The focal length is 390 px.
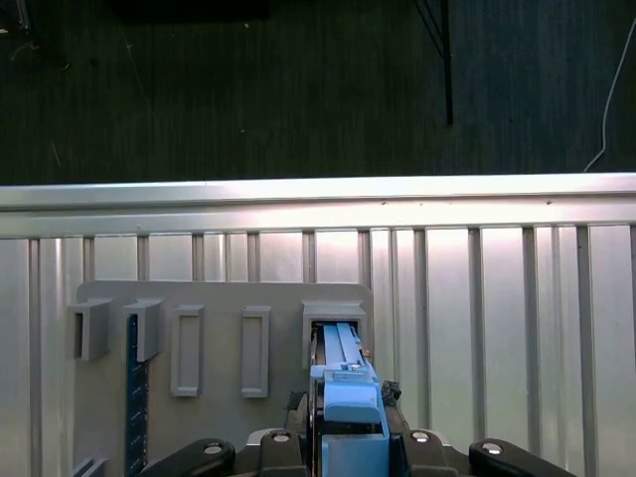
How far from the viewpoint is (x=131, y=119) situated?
1.108 metres

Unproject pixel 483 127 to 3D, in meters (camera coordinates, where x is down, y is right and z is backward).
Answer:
(-0.331, 0.474, -1.121)

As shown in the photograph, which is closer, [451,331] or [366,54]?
[451,331]

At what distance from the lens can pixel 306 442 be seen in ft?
0.378

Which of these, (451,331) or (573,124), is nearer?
(451,331)

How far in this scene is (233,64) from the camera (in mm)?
1112

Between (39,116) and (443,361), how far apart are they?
1289 millimetres

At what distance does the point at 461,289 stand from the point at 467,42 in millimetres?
1095

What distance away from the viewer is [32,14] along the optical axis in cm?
110.6

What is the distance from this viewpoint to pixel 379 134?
1113mm

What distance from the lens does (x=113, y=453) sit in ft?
0.886

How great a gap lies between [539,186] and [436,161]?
0.871 meters

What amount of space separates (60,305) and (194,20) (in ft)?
3.565

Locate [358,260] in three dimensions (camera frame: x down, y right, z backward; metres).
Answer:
(0.013, 0.029, -0.282)

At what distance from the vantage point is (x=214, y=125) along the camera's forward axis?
111.0 cm

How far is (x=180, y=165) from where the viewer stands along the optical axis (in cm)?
110.8

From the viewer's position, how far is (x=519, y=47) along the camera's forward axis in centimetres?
113.0

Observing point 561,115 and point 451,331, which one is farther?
point 561,115

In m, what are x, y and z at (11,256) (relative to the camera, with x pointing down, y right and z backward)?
(0.010, -0.220, -0.279)

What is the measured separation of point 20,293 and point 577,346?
404 millimetres

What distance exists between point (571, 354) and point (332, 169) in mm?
890
